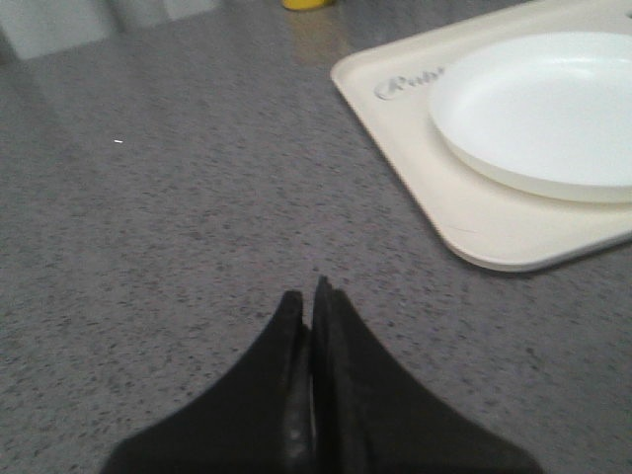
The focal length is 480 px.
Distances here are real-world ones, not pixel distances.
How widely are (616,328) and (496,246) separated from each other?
0.065 meters

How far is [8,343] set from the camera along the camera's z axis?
26.5 cm

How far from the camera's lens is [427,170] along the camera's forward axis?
1.023ft

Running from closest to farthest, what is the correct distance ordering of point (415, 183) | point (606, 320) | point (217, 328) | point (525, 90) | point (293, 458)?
point (293, 458) < point (606, 320) < point (217, 328) < point (415, 183) < point (525, 90)

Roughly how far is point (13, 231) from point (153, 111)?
0.166 metres

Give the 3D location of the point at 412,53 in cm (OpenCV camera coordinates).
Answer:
(8.6, -14.5, 43.8)

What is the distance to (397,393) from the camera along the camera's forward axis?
0.071 meters

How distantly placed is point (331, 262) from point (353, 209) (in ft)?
0.146

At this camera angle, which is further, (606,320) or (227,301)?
(227,301)

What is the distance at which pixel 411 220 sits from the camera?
283 millimetres

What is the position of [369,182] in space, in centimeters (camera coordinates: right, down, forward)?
(3.5, -2.2, 31.7)

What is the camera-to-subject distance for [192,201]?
1.096 feet

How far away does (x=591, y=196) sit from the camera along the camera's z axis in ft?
0.841

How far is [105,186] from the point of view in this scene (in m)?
0.369

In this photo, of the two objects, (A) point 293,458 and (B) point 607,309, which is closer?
(A) point 293,458

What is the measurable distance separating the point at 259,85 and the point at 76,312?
0.875 ft

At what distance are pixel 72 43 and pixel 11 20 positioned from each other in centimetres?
7.0

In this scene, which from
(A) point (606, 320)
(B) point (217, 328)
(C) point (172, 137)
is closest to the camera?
(A) point (606, 320)

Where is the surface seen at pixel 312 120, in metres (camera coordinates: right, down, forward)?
(-0.003, -0.076, 0.390)

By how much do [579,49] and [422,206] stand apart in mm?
210

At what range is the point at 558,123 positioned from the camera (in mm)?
321

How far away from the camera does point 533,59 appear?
1.236ft

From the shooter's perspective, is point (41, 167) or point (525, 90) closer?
point (525, 90)
